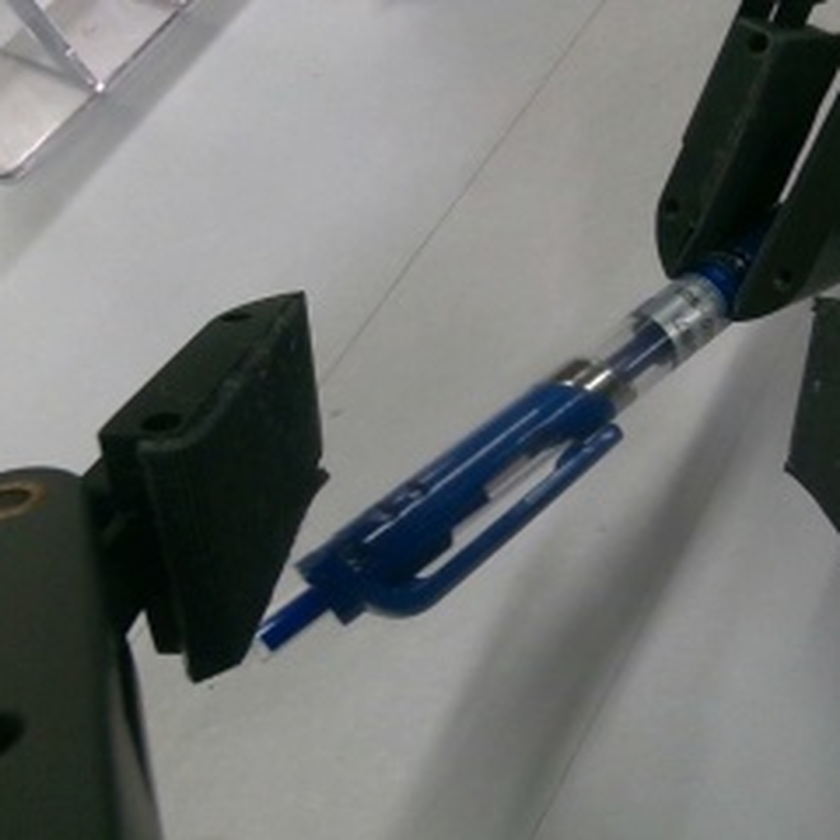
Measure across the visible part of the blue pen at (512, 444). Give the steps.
Actual size: about 1.5 cm
Edges: (491, 416), (552, 498)
Size in pixels = sqrt((552 - 491)^2 + (498 - 416)^2) = 102 px
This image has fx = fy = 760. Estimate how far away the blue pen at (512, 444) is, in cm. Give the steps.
Depth = focal length * actual size / size in pixels = 760 * 1.5 / 102 = 11.2 cm
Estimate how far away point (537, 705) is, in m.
0.143
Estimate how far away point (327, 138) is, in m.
0.221
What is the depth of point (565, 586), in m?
0.152
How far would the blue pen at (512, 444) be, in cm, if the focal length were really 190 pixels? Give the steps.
Depth = focal length * actual size / size in pixels = 190 * 1.5 / 102 = 2.8 cm
